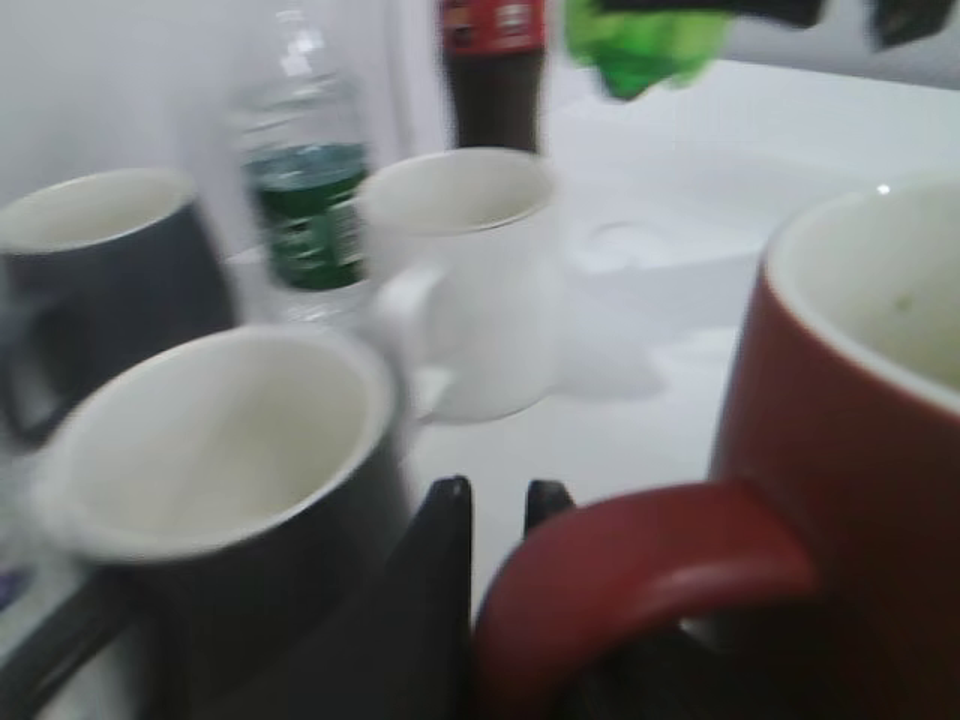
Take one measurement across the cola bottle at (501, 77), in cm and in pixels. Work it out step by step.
Actual size: about 5.1 cm
Edges: (446, 77), (542, 77)
Apparent size = 542 - 446 = 96 px
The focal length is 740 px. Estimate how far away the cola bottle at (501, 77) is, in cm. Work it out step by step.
Distance = focal length * actual size / apparent size = 740 * 5.1 / 96 = 39.3 cm
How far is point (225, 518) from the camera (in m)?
0.234
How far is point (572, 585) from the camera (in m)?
0.069
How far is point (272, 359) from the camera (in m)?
0.216
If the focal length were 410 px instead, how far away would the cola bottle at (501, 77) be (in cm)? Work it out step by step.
Distance = focal length * actual size / apparent size = 410 * 5.1 / 96 = 21.8 cm
